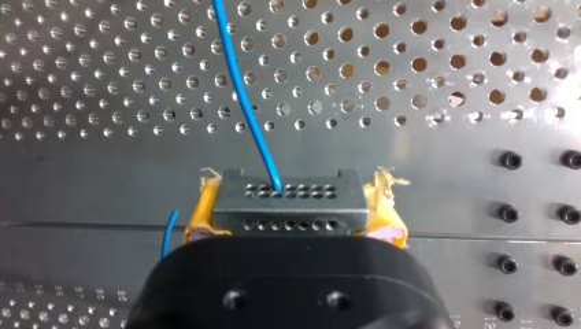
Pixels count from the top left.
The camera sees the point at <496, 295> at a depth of 24.4 centimeters.
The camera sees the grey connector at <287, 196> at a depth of 11.7 centimeters.
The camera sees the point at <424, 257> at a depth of 25.1 centimeters.
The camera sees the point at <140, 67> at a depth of 27.4 centimeters.
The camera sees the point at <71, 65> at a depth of 28.7 centimeters.
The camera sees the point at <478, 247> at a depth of 24.1 centimeters.
